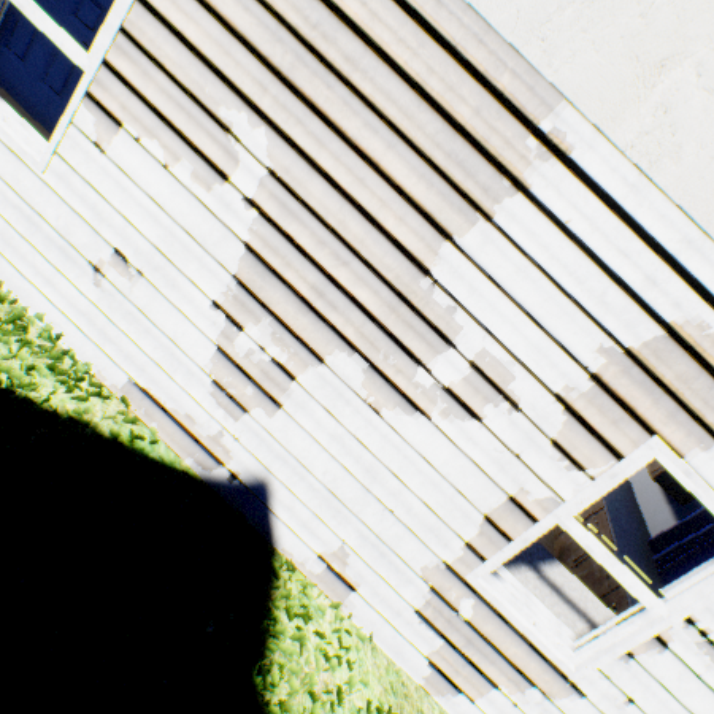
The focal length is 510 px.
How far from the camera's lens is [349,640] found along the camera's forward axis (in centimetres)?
384

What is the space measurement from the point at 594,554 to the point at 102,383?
367 centimetres

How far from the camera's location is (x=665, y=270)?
2545 mm

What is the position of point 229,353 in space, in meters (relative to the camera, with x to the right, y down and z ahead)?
(-0.85, -0.04, 3.58)

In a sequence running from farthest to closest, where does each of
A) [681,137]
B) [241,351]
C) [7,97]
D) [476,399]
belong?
[7,97], [241,351], [476,399], [681,137]

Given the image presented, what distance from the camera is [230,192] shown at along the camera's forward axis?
10.5 feet

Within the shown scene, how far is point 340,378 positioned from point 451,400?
0.74 metres

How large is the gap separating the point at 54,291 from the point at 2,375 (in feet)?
2.27

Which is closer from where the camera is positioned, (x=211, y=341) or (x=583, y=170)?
(x=583, y=170)

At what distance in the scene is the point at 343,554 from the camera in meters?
3.79

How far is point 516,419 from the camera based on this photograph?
3.06 m

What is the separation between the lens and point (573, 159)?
253cm

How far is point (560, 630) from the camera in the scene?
3.73 meters

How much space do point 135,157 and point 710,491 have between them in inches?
160

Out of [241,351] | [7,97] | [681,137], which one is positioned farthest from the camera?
[7,97]

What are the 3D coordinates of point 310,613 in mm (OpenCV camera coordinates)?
(-311, 1813, 3780)

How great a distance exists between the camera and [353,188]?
9.69 ft

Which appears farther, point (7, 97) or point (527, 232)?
point (7, 97)

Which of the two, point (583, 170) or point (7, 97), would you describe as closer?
point (583, 170)

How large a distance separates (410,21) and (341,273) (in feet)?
4.69

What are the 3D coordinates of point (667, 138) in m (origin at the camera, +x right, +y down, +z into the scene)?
(1.57, -1.10, 2.36)

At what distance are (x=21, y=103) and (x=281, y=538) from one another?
18.4ft

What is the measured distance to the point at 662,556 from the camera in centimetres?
595
